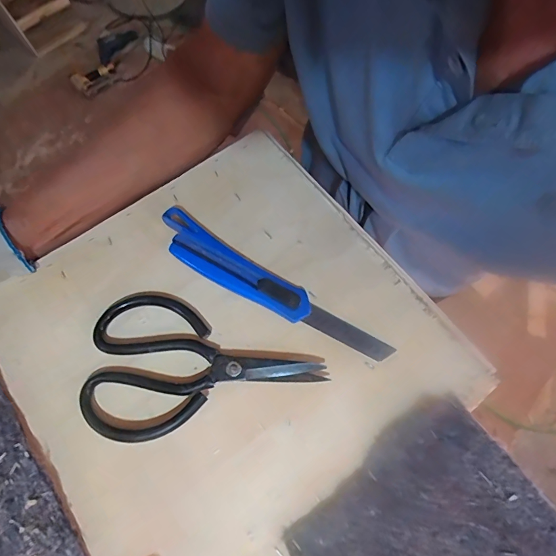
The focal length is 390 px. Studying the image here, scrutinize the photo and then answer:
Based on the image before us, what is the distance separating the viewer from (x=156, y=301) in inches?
13.26

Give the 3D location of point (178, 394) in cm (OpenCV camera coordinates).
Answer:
(-7.8, 9.1, 30.3)

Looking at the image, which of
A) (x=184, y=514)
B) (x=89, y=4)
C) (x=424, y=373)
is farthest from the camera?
(x=89, y=4)

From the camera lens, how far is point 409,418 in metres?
0.309

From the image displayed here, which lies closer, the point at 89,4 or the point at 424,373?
the point at 424,373

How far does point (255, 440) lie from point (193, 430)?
0.049m

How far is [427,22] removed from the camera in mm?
211

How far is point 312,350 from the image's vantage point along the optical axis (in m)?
0.330

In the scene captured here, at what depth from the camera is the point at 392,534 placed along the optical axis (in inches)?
10.93

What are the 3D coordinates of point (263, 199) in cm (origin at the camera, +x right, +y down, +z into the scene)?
(-1.4, -7.7, 38.1)

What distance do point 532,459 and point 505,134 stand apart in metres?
1.516

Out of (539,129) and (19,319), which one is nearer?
(539,129)

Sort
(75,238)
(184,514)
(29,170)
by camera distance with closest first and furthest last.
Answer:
(184,514), (75,238), (29,170)

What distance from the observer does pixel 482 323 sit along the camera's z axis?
57.76 inches

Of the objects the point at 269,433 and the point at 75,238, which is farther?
the point at 75,238

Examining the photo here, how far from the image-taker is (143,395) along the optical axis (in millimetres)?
307

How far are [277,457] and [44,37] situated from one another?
2.835m

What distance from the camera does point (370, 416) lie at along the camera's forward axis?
31.0cm

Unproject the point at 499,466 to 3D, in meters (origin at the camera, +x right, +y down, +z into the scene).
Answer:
(0.167, 0.143, 0.294)

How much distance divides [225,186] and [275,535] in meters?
0.300

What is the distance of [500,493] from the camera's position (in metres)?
0.290

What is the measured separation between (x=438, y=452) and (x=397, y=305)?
122mm

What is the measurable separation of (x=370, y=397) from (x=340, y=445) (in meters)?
0.045
